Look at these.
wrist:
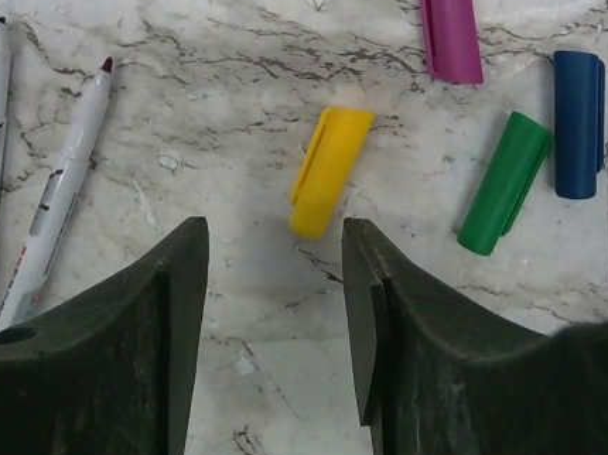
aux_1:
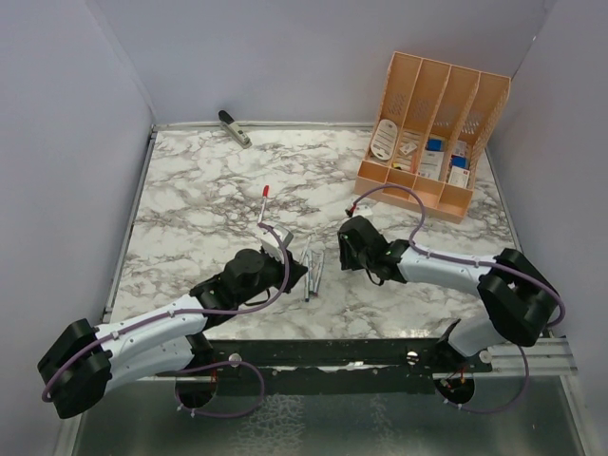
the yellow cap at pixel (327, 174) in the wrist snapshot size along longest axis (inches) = 1.6
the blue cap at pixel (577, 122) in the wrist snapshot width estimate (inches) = 0.6
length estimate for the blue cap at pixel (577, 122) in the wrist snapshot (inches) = 1.6
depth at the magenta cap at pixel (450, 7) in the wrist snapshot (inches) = 5.9
